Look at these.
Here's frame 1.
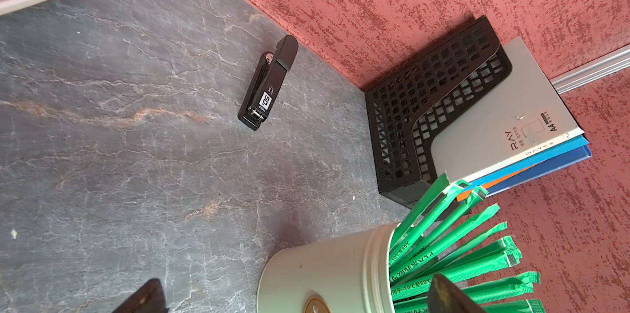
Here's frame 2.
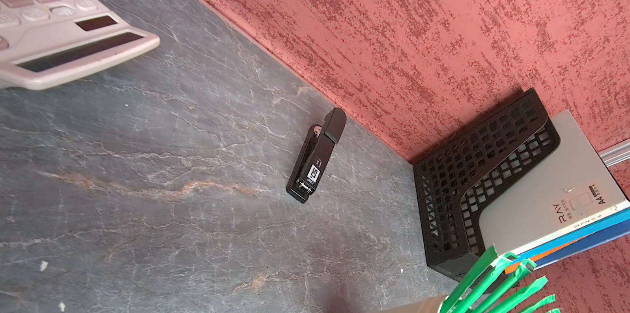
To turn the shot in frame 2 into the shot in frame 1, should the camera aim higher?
no
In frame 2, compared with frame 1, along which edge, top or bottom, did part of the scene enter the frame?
top
